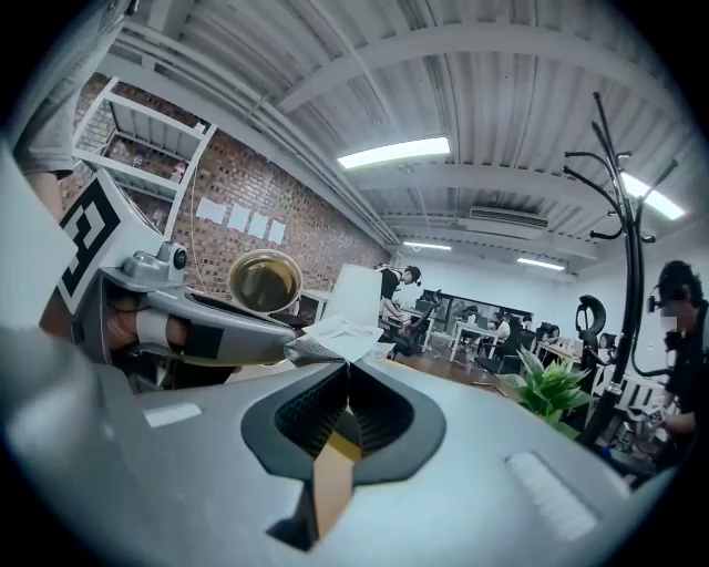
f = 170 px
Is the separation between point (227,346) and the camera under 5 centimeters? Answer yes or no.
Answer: no
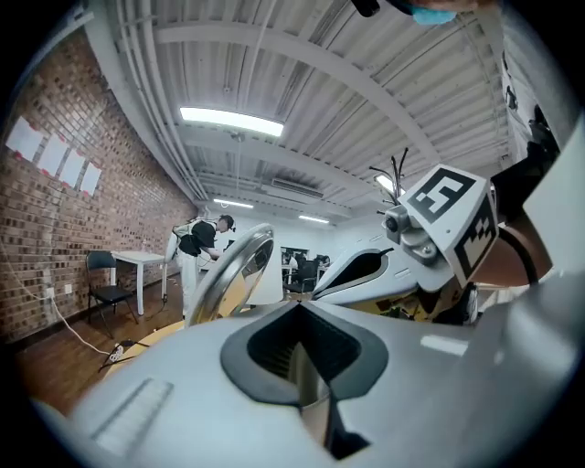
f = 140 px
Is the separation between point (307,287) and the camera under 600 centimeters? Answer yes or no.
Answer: yes
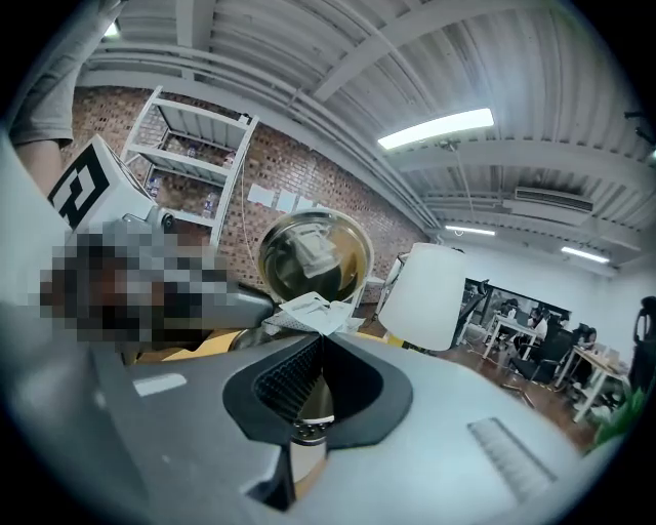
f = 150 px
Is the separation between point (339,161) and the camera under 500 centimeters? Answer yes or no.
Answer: yes
